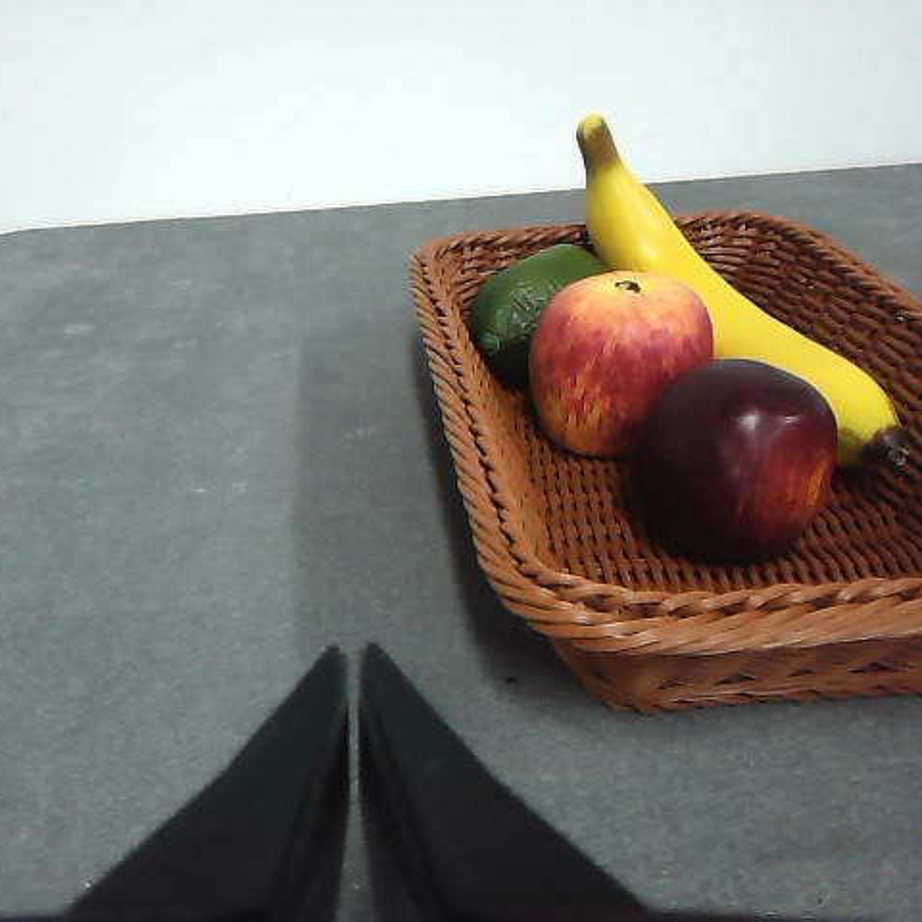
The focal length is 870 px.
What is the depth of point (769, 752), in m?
0.25
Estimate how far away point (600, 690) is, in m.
0.26
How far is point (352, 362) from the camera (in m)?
0.47
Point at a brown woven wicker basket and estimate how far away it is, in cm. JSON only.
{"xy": [627, 627], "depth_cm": 21.0}
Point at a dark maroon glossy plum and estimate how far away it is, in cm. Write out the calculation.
Location: (734, 458)
Edges: (699, 559), (764, 364)
Span in pixels = sqrt((764 - 699)^2 + (559 - 364)^2) = 206 px
Real span: about 6.7 cm
Distance from the camera = focal length * real span / span in pixels = 870 * 6.7 / 206 = 28.3 cm
